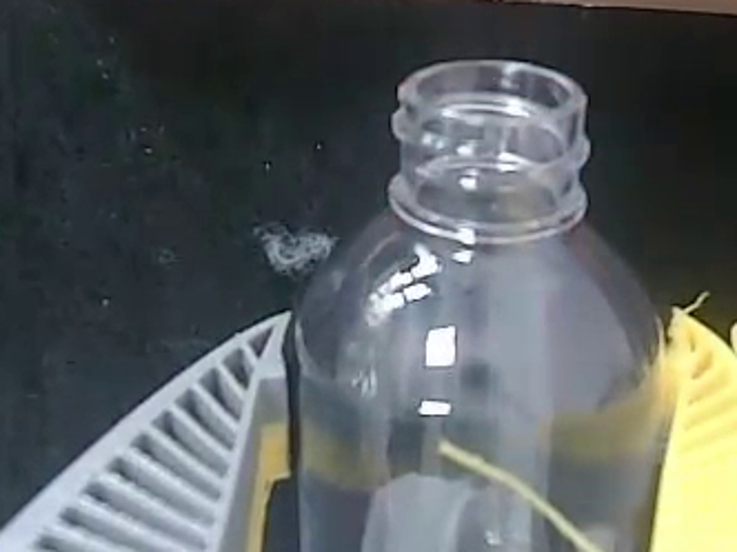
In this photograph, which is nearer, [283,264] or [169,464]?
[169,464]

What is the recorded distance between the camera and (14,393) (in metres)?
0.20

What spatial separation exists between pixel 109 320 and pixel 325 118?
0.06 m

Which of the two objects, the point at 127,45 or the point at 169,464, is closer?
the point at 169,464

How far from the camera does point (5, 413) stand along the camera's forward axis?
0.20 metres

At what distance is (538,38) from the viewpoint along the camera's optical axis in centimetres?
19.1

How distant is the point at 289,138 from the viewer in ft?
0.64

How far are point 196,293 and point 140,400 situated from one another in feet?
0.07

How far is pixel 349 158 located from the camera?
0.20m

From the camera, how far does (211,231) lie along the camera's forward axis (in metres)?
0.20

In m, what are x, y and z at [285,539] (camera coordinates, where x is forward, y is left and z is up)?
(0.188, 0.015, -0.047)

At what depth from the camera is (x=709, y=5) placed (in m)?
0.18

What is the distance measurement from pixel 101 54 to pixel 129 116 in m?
0.01

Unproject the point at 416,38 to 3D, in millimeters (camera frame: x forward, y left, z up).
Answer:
(193, -9, 46)

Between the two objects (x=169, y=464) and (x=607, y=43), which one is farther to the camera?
(x=607, y=43)

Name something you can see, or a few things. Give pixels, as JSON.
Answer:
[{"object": "uncapped bottle", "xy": [487, 167]}]

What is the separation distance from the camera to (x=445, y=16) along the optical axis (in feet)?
0.62
